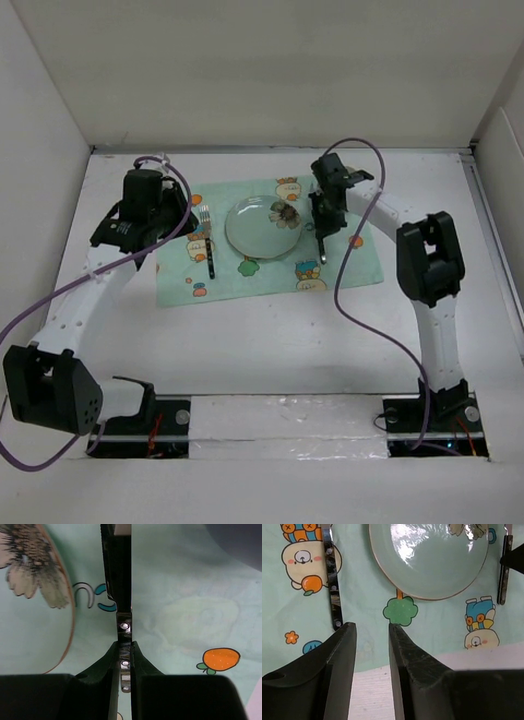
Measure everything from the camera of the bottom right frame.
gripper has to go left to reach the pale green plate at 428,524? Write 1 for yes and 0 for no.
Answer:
0
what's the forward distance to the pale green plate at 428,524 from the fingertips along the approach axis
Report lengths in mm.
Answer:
237
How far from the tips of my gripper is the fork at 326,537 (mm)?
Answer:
202
